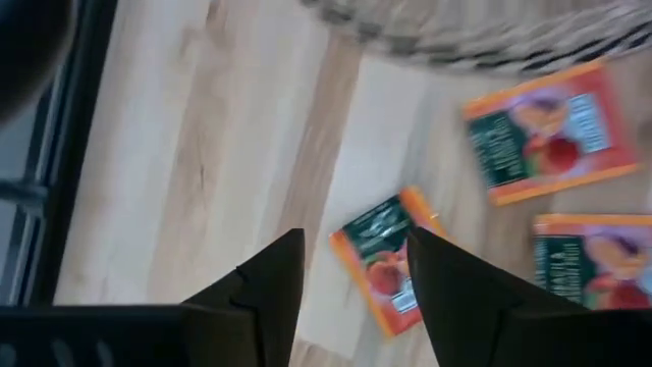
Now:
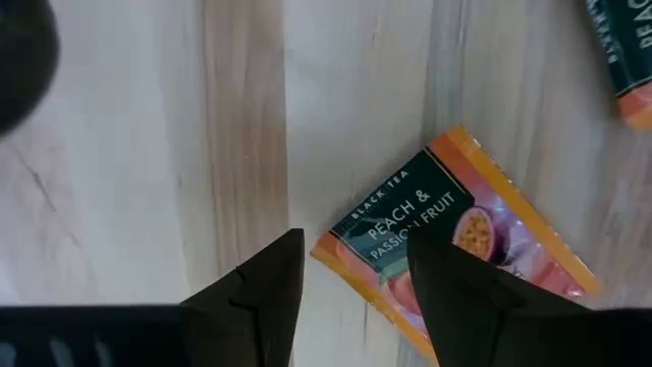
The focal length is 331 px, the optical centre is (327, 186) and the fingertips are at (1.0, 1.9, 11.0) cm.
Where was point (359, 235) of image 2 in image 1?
[355, 235]
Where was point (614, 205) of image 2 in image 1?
[491, 246]
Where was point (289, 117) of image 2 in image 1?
[336, 169]
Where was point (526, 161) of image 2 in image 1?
[449, 215]
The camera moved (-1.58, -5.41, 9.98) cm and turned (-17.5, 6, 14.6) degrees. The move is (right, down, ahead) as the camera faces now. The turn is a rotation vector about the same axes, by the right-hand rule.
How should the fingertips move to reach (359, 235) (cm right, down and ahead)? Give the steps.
In image 1: (355, 235)
Lens distortion: small
Corrected for the turn = (355, 235) rotated by (17.5, -6, -14.6) degrees = (319, 130)
Disparity in y = 130 - 235 = -105 px
Pixels from centre = 130 - 186 = -56 px
Depth = (focal length × move down - pixels from centre × move ahead) / disparity = (331 × (-5.41) - (-56) × 9.98) / (-105) = (-1790.71 - (-558.88)) / (-105) = -1231.83 / (-105) = 11.7 cm
Right of the camera = (x - centre x) × depth / focal length = (359 - 327) × 11.7 / 331 = 1.1 cm
Down from the camera = (y - centre y) × depth / focal length = (235 - 186) × 11.7 / 331 = 1.7 cm
Offset = (right, down, depth) - fingertips = (1.1, 1.7, 11.7) - (1.0, 1.9, 11.0) = (0.1, -0.2, 0.7) cm
Is that point where the fingertips would close? maybe
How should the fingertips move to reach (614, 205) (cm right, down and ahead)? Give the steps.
In image 1: (491, 246)
Lens distortion: small
Corrected for the turn = (491, 246) rotated by (17.5, -6, -14.6) degrees = (448, 107)
Disparity in x = 448 - 614 = -166 px
Pixels from centre = 448 - 327 = 121 px
Depth = (focal length × move right - pixels from centre × move ahead) / disparity = (331 × (-1.58) - 121 × 9.98) / (-166) = (-522.98 - 1207.58) / (-166) = -1730.56 / (-166) = 10.4 cm
Right of the camera ≈ 9.2 cm
Down from the camera ≈ 0.6 cm
Offset = (right, down, depth) - fingertips = (9.2, 0.6, 10.4) - (1.0, 1.9, 11.0) = (8.2, -1.3, -0.6) cm
Is that point where the fingertips would close? no
